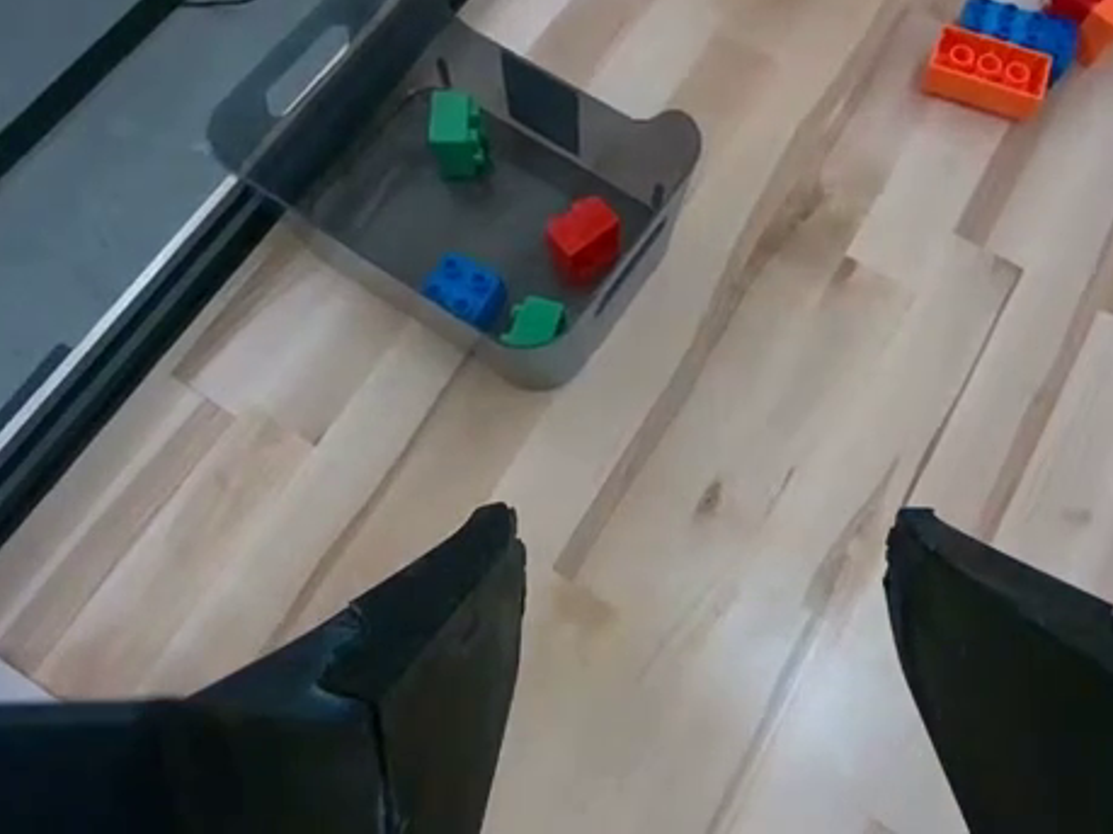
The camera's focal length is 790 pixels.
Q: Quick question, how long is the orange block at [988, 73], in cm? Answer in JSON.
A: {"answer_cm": 6.4}
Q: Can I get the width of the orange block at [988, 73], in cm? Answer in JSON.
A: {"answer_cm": 3.9}
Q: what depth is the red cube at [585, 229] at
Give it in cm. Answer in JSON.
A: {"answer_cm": 38.9}
